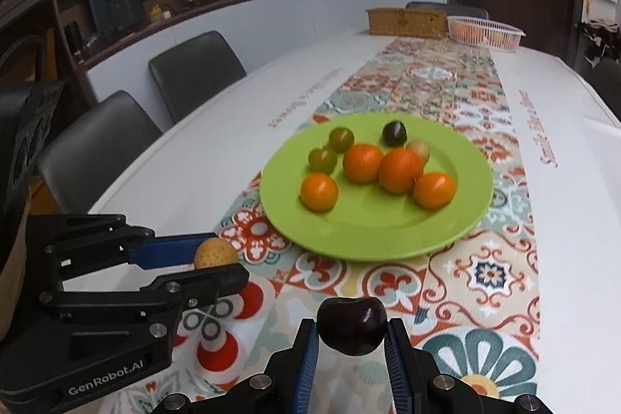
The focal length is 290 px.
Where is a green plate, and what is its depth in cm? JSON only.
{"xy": [371, 224], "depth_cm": 23.9}
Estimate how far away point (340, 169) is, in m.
0.288
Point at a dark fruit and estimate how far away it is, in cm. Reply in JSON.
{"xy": [351, 324], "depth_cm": 11.1}
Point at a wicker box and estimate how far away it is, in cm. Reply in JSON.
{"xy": [398, 23], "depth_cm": 73.3}
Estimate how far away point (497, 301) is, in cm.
18.8
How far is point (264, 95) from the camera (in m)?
0.483
